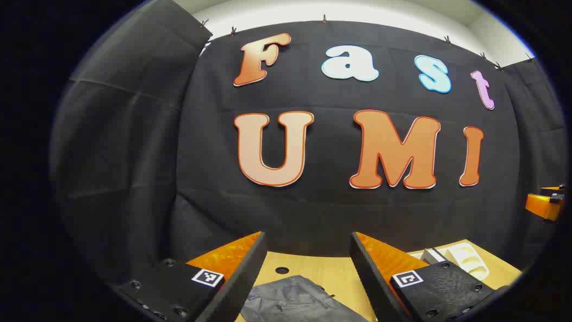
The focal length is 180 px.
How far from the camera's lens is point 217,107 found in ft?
2.37

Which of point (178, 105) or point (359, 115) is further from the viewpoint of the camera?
point (178, 105)

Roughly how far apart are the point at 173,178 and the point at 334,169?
28.87 inches

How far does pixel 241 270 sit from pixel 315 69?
2.497ft

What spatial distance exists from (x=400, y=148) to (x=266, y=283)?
0.75 m

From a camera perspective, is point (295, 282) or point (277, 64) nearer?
point (295, 282)

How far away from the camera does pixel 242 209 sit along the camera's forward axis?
0.73m

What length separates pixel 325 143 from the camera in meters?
0.62

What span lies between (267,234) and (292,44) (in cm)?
101.4

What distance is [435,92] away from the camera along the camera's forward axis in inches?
19.11

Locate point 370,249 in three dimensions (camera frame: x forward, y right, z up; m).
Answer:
(0.103, 0.061, -0.077)

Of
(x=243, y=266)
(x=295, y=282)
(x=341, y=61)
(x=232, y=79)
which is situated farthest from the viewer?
(x=232, y=79)

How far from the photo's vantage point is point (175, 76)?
0.63 m

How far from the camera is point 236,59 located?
719 mm

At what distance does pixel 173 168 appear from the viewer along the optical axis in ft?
2.34

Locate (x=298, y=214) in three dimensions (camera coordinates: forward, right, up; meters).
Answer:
(0.674, 0.046, -0.245)

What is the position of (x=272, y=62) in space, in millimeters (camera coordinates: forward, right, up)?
(670, -75, 503)

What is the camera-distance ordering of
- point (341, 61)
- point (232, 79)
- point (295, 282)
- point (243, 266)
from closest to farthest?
point (243, 266), point (295, 282), point (341, 61), point (232, 79)

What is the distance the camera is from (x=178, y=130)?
28.39 inches

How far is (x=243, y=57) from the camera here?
707mm

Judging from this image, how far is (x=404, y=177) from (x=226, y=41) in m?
1.19

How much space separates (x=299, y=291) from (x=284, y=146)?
23.56 inches

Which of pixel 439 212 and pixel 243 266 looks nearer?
pixel 243 266
